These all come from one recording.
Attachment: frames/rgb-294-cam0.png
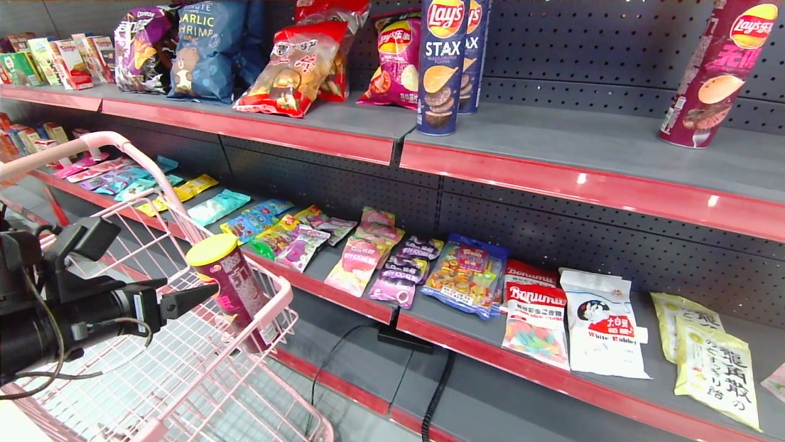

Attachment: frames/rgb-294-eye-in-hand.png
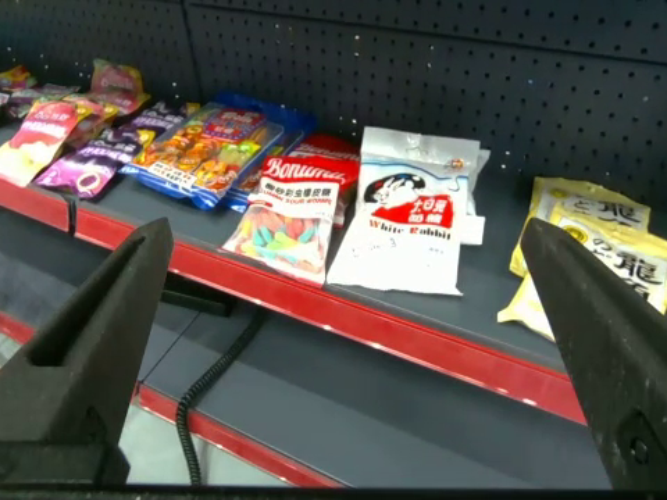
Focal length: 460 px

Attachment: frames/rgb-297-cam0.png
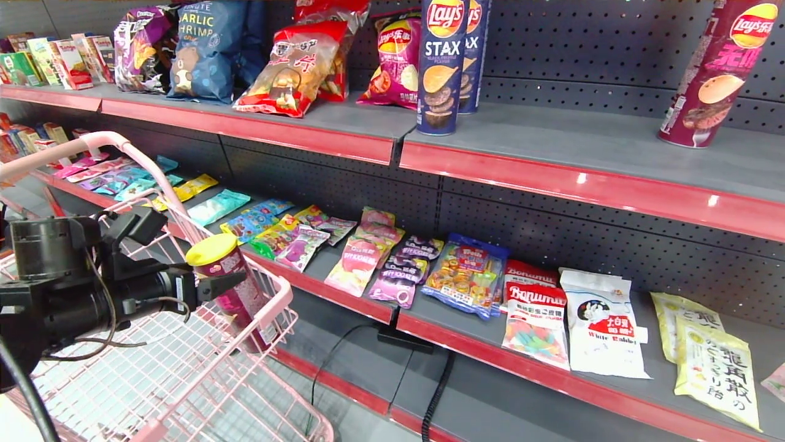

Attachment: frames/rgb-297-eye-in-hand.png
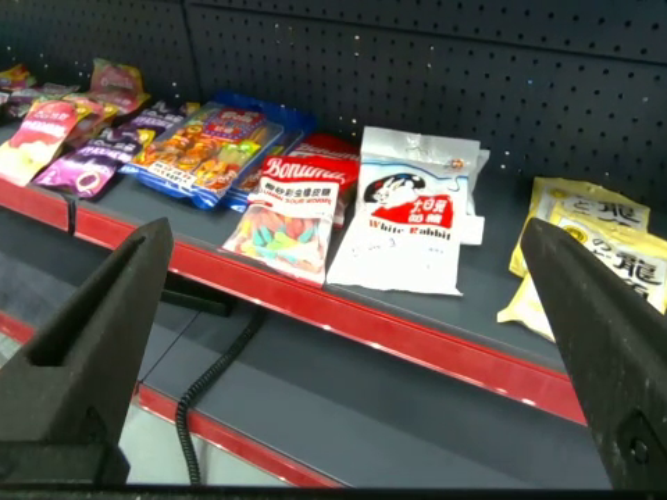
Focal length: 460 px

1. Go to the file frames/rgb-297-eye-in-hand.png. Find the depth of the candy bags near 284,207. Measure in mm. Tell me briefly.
The candy bags near 284,207 lies at roughly 543 mm from the camera.
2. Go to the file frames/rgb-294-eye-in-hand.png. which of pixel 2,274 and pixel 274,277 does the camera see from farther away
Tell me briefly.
As for pixel 2,274 and pixel 274,277, the farther away is pixel 2,274.
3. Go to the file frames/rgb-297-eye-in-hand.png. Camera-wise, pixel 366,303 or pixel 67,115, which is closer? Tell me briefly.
Checking pixel 366,303 against pixel 67,115, the one with less depth is pixel 366,303.
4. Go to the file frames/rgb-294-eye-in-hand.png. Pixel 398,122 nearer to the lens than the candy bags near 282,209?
no
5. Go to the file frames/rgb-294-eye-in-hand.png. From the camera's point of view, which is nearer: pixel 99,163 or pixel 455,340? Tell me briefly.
Between pixel 99,163 and pixel 455,340, the lens is nearest to pixel 455,340.
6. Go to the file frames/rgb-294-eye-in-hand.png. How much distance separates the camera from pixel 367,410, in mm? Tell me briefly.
Along the camera's viewing axis, pixel 367,410 is 825 mm out.
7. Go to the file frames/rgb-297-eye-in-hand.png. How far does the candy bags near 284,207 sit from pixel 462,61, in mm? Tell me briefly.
The direct distance between pixel 462,61 and the candy bags near 284,207 works out to 291 mm.
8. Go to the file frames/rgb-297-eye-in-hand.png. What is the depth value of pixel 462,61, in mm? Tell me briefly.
Pixel 462,61 appears at a camera distance of 579 mm.
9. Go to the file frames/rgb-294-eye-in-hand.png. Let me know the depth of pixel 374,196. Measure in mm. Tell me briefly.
The range from the camera to pixel 374,196 is 532 mm.
